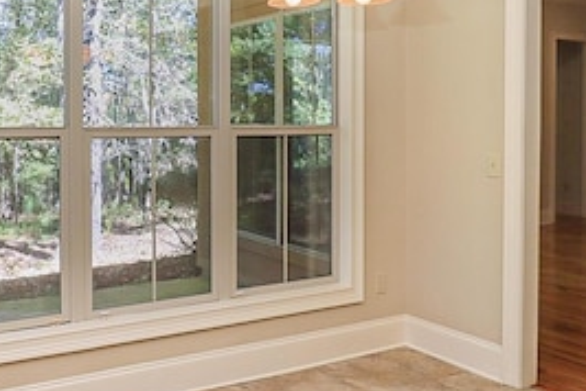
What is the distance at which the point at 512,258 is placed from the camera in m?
3.43

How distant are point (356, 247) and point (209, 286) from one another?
905 mm

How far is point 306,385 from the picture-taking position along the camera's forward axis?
339 cm

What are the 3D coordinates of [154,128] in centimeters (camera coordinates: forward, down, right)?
(304, -32, -67)

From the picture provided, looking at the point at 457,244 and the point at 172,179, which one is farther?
the point at 457,244

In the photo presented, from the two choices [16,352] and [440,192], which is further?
[440,192]

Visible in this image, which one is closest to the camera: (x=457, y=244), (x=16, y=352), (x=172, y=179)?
(x=16, y=352)

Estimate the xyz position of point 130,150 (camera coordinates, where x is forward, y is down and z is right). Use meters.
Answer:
(3.00, -0.21, -0.78)

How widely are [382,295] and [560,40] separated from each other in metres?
6.35

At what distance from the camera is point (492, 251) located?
11.7 ft

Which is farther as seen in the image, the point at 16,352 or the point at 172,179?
the point at 172,179

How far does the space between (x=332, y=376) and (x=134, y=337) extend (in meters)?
1.10

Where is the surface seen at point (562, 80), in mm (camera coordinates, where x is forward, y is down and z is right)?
(9409, -1597, 3576)

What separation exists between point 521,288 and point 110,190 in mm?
2053

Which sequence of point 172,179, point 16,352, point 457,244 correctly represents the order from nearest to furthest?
point 16,352 < point 172,179 < point 457,244

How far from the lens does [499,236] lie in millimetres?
3512

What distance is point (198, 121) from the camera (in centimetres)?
321

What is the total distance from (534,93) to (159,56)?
1.85 metres

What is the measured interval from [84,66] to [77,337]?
1207mm

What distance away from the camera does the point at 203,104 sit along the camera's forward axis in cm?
322

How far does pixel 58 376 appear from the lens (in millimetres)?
2810

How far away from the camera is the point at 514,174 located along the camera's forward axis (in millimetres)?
3395

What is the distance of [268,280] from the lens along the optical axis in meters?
3.56
